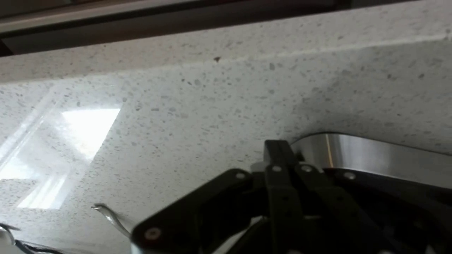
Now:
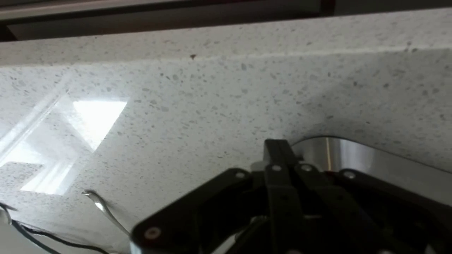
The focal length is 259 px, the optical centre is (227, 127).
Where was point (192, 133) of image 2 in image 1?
[212, 139]
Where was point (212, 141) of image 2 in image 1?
[232, 145]
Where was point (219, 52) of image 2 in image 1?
[245, 53]
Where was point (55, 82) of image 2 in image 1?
[65, 96]
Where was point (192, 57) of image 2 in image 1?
[216, 60]
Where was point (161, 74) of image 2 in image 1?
[183, 80]
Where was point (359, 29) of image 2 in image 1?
[390, 19]
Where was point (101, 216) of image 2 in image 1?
[111, 229]
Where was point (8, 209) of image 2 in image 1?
[10, 230]
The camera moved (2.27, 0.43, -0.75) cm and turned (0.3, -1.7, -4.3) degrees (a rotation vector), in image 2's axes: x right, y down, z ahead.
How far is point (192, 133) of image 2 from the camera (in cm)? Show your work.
Same point in image 1: (212, 139)
Lens distortion: small
Corrected for the turn = (212, 139) rotated by (-0.3, 1.7, 4.3) degrees = (219, 139)
Disparity in x = 219 - 192 = 27 px
Pixels from centre = 219 - 227 = -8 px
Depth = (focal length * move right - pixels from centre * move ahead) / disparity = (259 * 2.27 - (-8) * (-0.75)) / 27 = (587.93 - 6) / 27 = 581.93 / 27 = 21.6 cm
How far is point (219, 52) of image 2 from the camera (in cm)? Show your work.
Same point in image 1: (245, 53)
Lens distortion: small
Corrected for the turn = (245, 53) rotated by (-0.3, 1.7, 4.3) degrees = (258, 56)
Disparity in x = 258 - 219 = 39 px
Pixels from centre = 258 - 227 = 31 px
Depth = (focal length * move right - pixels from centre * move ahead) / disparity = (259 * 2.27 - 31 * (-0.75)) / 39 = (587.93 - (-23.25)) / 39 = 611.18 / 39 = 15.7 cm
